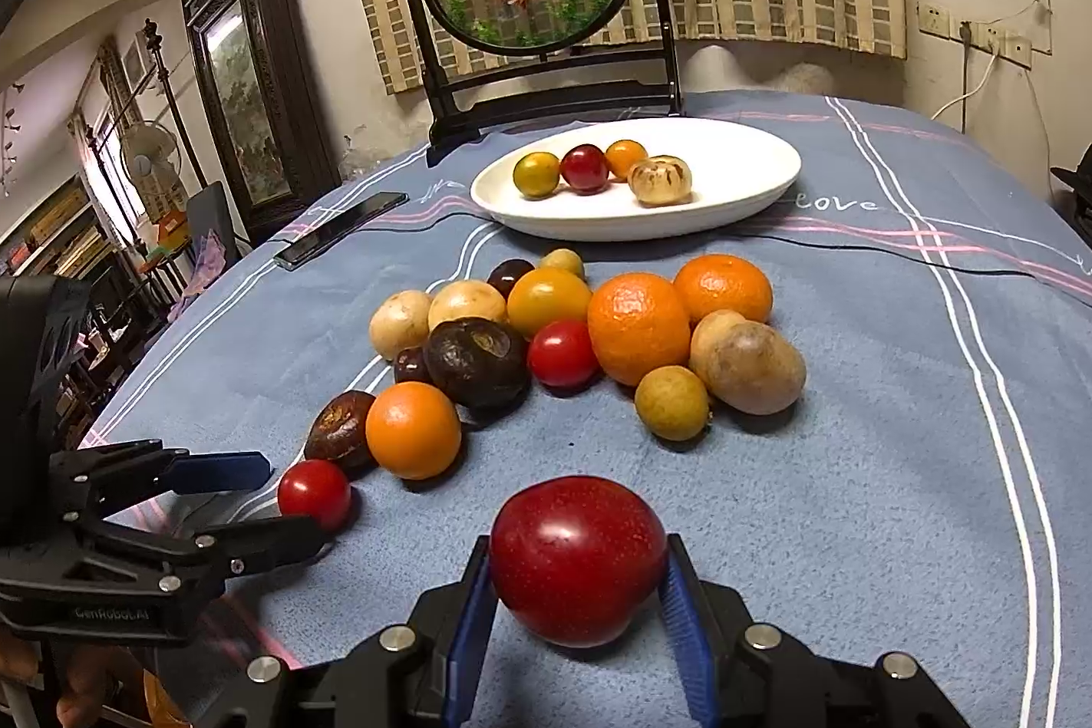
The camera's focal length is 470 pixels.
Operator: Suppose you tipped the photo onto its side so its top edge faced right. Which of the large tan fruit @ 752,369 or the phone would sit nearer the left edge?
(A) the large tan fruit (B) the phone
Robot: A
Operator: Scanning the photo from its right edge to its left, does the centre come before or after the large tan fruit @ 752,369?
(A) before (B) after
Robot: B
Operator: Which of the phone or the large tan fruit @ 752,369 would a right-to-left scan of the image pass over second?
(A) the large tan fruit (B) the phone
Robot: B
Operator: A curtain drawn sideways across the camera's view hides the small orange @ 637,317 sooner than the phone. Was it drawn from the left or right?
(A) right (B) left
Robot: A
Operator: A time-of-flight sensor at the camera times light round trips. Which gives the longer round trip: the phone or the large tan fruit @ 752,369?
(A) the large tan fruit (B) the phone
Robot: B
